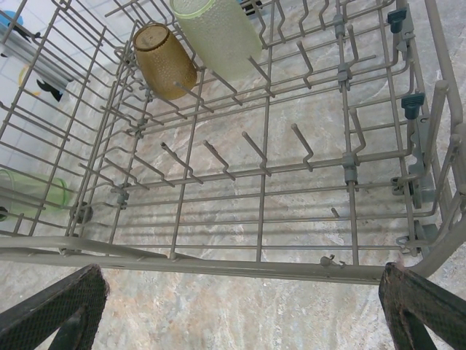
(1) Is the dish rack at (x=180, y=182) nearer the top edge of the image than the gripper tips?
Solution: Yes.
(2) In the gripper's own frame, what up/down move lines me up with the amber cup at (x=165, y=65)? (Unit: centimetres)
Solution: Go 4.0 cm up.
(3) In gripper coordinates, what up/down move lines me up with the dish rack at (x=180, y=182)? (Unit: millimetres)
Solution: The gripper should go 111 mm down.
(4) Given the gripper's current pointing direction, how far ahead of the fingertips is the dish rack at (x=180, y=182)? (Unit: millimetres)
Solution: The dish rack at (x=180, y=182) is 283 mm ahead.
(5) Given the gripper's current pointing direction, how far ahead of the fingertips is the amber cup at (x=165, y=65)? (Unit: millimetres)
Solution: The amber cup at (x=165, y=65) is 319 mm ahead.
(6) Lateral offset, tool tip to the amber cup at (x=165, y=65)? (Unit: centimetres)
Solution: It's 9.6 cm left.
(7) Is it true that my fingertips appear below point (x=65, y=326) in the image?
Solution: No.
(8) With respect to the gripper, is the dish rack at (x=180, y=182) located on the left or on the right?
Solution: Going by the photo, left.
